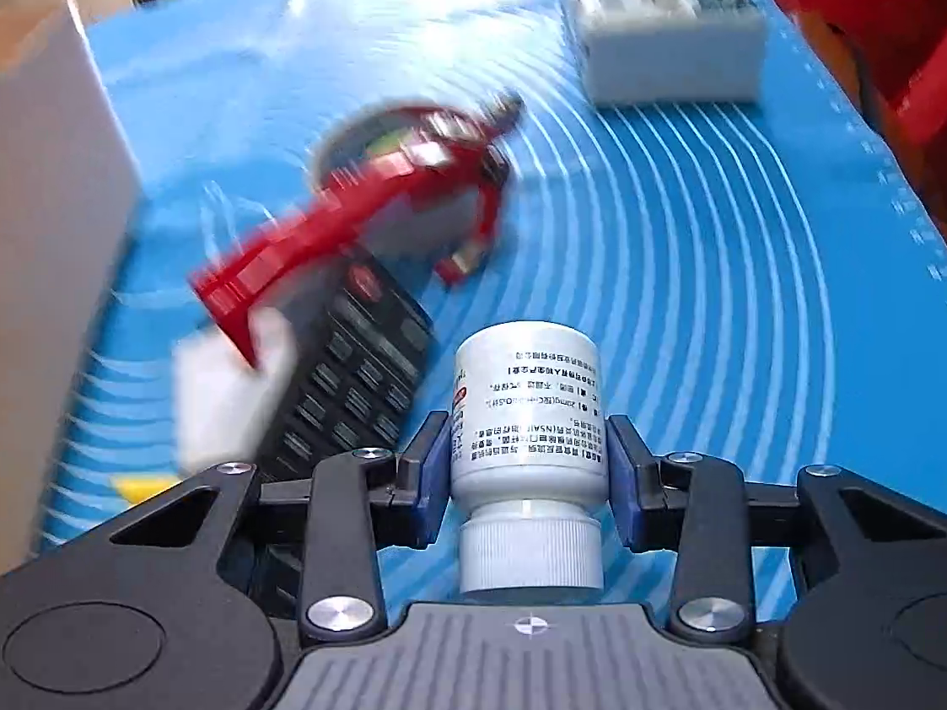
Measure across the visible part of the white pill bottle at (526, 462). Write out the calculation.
Physical span ≈ 2.9 cm
Opposite edges: (451, 462), (605, 462)
Span in pixels = 605 - 451 = 154 px
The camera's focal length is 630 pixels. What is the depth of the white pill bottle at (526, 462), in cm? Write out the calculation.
Depth = focal length × physical span / span in pixels = 630 × 2.9 / 154 = 11.9 cm
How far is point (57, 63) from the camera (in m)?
0.196
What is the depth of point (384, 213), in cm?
21.6
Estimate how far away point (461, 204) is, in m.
0.242
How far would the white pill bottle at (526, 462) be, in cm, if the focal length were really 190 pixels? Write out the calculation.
Depth = focal length × physical span / span in pixels = 190 × 2.9 / 154 = 3.6 cm
